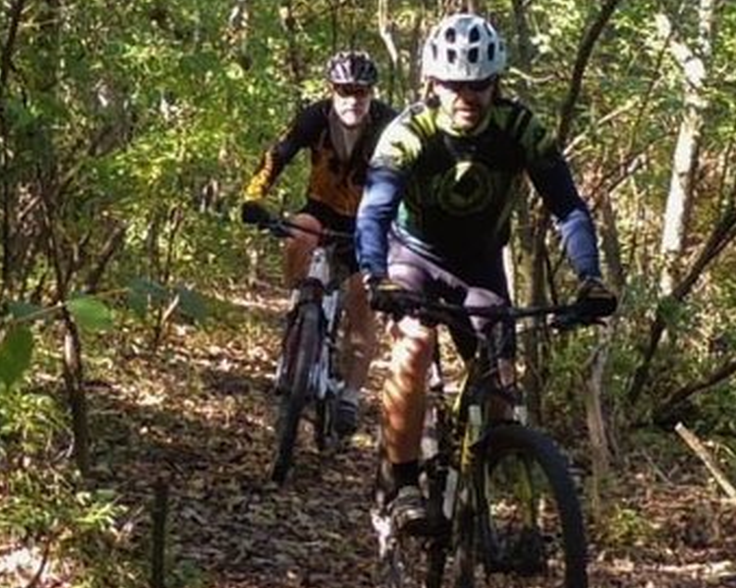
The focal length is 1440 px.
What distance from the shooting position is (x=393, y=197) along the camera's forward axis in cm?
519

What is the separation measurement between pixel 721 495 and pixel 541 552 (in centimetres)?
323

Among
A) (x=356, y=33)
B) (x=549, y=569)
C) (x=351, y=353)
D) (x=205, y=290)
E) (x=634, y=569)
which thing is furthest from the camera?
(x=356, y=33)

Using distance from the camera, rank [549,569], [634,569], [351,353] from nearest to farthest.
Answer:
[549,569], [634,569], [351,353]

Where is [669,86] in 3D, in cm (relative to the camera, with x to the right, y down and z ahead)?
(188, -130, 893)

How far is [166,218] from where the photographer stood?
11374 millimetres

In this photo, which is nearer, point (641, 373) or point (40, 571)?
point (40, 571)

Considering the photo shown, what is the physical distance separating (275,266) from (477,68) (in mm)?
14594

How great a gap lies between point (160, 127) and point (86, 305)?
7786 mm

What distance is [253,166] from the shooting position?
1317 cm

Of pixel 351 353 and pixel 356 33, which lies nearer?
pixel 351 353

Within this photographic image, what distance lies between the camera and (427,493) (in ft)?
17.6

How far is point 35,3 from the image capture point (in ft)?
19.6

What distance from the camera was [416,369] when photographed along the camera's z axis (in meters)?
5.24

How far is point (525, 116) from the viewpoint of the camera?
524 centimetres

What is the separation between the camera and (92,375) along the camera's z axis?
373 inches

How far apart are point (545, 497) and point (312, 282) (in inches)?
128

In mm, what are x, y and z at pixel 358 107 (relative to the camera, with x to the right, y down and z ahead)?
(-53, -1011, 7787)

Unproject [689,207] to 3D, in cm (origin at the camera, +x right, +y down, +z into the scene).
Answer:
(262, -70, 1173)

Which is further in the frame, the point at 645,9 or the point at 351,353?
the point at 645,9

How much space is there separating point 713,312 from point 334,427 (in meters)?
3.72

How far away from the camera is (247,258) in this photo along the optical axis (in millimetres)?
16321

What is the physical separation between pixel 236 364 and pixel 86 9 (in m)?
4.64
